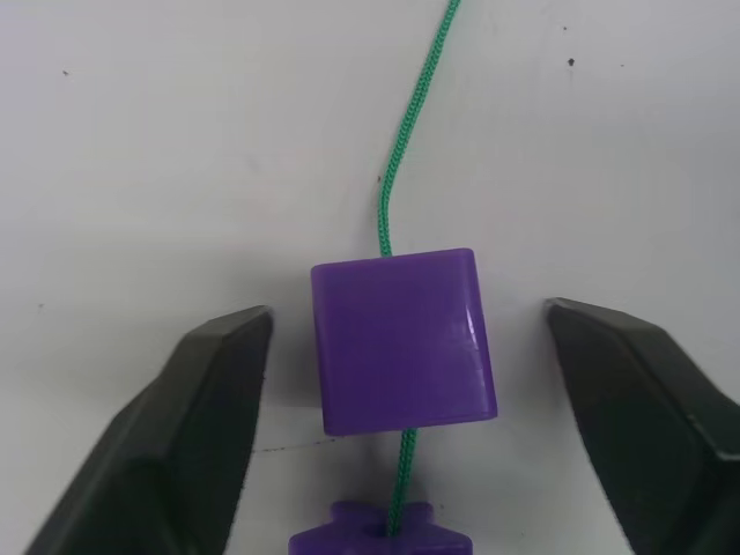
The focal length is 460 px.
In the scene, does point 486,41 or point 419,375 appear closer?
point 419,375

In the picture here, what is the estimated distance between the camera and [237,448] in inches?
3.02

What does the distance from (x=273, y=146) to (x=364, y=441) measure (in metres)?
0.07

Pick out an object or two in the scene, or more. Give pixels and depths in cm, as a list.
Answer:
- plain purple cube (401, 340): 8.3 cm

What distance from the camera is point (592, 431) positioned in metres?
0.08

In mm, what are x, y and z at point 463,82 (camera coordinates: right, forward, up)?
(22, 110, 47)

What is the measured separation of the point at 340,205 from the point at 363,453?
56mm

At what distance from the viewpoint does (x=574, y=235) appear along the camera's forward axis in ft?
0.35

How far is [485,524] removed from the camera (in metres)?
0.10

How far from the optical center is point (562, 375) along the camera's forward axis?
0.299 feet

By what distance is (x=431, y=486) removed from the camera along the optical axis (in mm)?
97

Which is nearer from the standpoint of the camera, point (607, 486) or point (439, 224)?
point (607, 486)

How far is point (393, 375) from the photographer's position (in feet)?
0.27

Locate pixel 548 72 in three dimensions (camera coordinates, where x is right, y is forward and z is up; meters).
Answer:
(0.044, 0.110, 0.050)

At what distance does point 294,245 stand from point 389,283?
0.03 metres

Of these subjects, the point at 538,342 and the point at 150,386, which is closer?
the point at 150,386

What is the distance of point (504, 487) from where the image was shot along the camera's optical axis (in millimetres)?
96

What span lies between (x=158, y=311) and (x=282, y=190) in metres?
0.04
